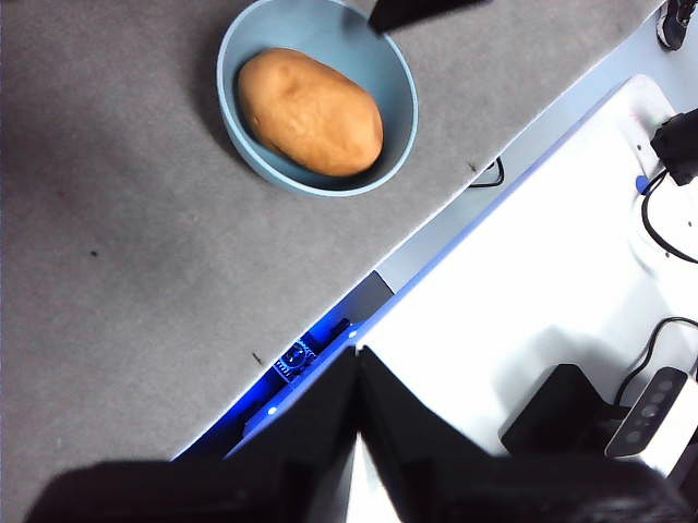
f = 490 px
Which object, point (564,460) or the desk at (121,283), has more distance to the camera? The desk at (121,283)
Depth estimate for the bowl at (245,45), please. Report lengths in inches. 11.1 in
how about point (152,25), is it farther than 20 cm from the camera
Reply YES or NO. YES
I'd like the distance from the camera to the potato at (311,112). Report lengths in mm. 276 mm
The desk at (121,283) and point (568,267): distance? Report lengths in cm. 32.9 cm
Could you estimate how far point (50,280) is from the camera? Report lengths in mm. 261 mm
